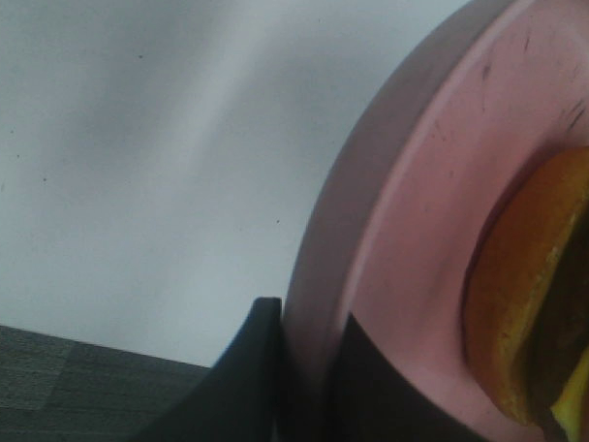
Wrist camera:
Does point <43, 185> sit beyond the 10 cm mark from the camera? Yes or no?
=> yes
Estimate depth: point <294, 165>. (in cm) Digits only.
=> 27.5
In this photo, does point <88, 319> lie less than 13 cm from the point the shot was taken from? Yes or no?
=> no
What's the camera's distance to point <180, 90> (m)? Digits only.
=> 0.223
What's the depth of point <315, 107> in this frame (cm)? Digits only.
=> 27.2
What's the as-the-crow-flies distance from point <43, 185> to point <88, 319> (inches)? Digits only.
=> 2.6
